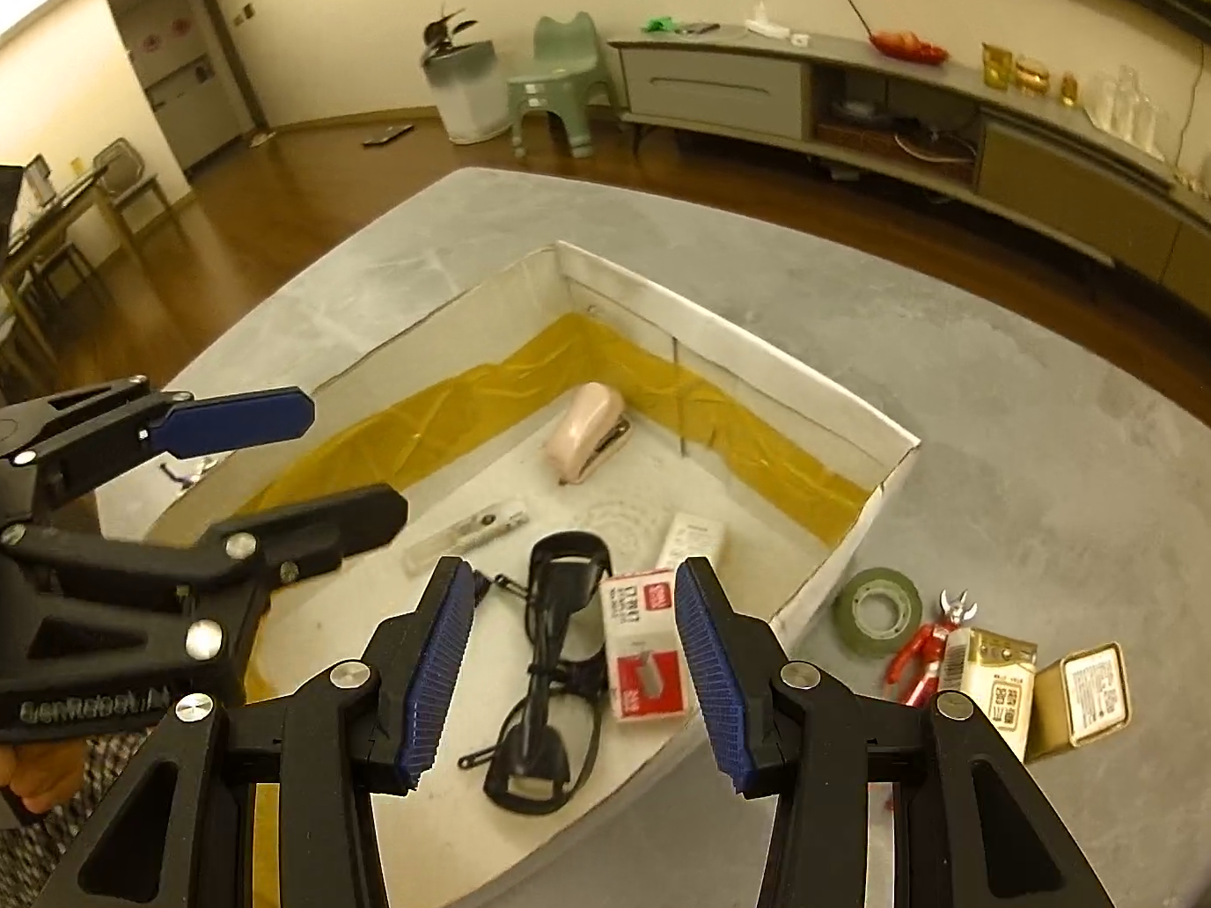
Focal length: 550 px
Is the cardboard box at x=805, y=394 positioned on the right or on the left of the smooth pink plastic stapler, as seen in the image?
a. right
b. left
a
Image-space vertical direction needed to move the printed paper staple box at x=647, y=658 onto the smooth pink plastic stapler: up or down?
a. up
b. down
a
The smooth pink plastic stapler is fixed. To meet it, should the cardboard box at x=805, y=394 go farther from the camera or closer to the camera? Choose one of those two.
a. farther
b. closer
a
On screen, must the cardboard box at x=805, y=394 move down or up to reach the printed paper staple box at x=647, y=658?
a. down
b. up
a
